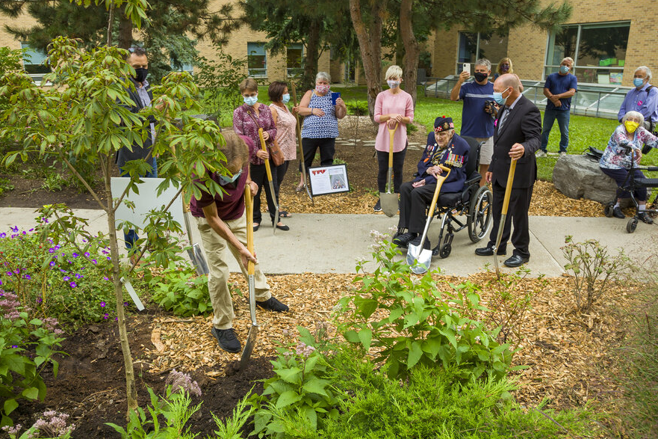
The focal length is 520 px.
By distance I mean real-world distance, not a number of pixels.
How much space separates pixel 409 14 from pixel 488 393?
10.2 meters

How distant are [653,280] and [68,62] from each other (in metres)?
4.13

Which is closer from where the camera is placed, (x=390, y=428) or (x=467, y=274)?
(x=390, y=428)

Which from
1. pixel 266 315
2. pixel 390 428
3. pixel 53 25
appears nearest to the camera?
pixel 390 428

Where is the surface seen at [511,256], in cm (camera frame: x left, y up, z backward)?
(-196, -40, -565)

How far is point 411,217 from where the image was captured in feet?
18.7

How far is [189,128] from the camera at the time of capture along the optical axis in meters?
2.43

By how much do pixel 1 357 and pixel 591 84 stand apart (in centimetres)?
2132

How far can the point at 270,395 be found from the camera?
3.09 m

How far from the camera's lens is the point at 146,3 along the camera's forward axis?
247cm

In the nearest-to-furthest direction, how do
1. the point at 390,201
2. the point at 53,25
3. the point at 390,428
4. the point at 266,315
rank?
1. the point at 390,428
2. the point at 266,315
3. the point at 390,201
4. the point at 53,25

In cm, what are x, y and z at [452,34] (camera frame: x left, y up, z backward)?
(-612, 916, -2578)

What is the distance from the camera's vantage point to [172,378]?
3.00 metres

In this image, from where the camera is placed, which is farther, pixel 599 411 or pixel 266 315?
pixel 266 315

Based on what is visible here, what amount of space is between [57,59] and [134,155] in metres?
2.72

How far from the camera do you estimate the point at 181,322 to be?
4.11 meters

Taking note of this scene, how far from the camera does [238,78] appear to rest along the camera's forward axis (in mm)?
13089

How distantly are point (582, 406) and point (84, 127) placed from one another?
3130 millimetres

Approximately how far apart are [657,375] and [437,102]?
20922mm

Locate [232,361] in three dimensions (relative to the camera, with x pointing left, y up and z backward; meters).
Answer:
(0.66, -0.97, -3.54)

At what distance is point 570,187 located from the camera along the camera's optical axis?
8.04 metres

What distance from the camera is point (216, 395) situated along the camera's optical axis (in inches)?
125

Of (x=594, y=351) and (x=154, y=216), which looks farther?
(x=594, y=351)
